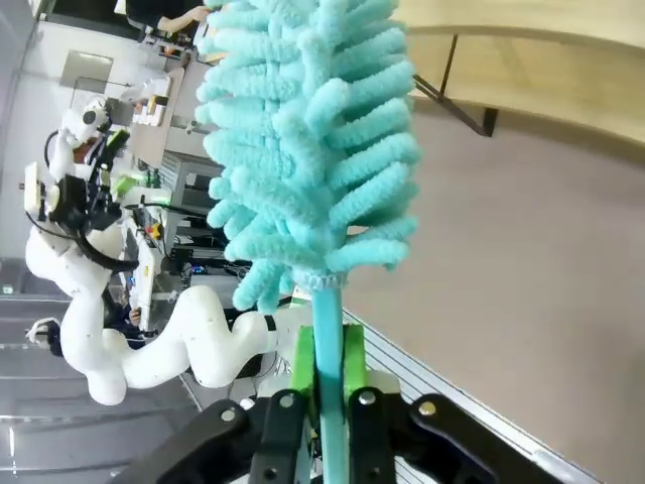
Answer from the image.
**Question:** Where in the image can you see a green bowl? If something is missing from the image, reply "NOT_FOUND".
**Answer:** NOT_FOUND

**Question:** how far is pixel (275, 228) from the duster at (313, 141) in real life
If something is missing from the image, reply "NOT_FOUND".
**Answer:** 30 millimeters

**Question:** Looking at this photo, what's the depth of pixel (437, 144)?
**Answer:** 629 millimeters

